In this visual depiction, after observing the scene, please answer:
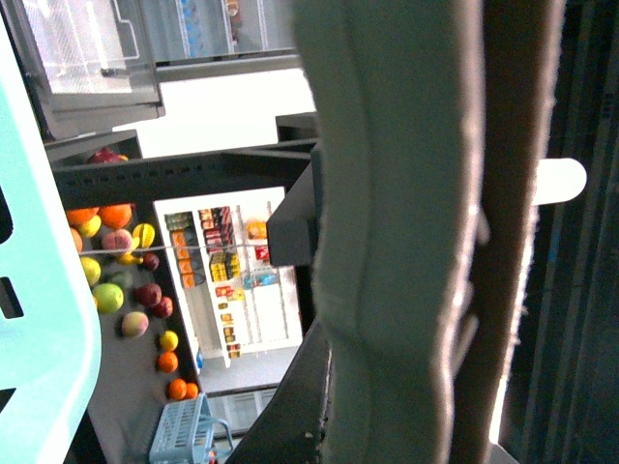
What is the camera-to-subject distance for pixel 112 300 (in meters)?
0.986

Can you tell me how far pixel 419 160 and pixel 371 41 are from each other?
0.018 metres

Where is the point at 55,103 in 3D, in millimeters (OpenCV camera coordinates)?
(-452, -236, 682)

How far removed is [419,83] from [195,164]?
0.592 meters

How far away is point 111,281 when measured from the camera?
106.4cm

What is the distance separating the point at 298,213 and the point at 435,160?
0.595ft

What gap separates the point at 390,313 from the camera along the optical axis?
0.201ft

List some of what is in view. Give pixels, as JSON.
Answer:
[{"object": "basket handle", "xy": [205, 421]}]

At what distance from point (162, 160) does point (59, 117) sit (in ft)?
0.840

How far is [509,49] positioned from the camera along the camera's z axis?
5.4 cm

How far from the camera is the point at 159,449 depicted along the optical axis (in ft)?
4.019

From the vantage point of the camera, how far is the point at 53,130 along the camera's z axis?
0.660m

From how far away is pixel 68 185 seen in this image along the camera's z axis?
590mm

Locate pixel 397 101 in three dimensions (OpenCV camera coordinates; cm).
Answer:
(1.2, -1.9, 5.3)

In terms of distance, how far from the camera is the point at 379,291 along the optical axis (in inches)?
2.41
